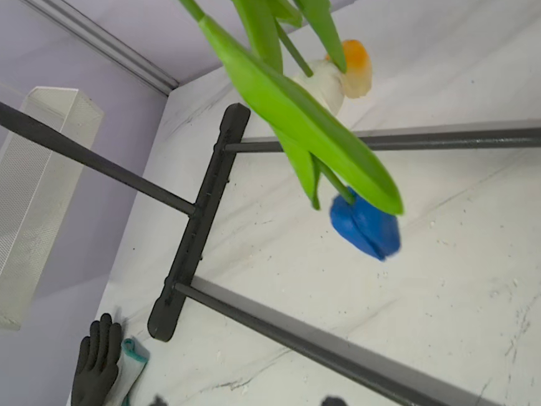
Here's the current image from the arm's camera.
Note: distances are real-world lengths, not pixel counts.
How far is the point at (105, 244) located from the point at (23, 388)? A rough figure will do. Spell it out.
Twenty-five centimetres
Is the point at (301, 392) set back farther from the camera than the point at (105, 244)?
No
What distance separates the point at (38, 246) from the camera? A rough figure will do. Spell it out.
Fifty-six centimetres
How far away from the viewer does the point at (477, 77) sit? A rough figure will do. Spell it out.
Thirty-seven centimetres
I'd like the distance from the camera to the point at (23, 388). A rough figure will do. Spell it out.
Sixty-seven centimetres
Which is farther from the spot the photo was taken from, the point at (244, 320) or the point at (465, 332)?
The point at (244, 320)
